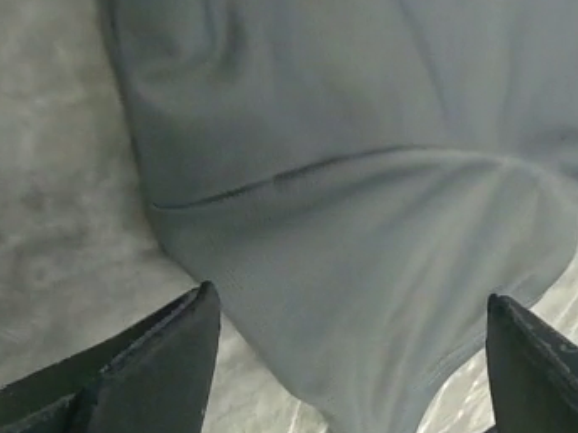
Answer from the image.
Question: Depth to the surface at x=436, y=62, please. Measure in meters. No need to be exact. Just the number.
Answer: 0.20

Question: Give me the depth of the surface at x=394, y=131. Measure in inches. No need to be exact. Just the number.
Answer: 8

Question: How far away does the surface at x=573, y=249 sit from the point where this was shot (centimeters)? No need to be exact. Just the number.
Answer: 30

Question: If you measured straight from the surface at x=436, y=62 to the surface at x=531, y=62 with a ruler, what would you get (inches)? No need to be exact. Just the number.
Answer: 2

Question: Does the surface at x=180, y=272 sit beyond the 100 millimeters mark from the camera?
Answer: Yes.

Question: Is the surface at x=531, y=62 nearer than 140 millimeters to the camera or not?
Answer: No.

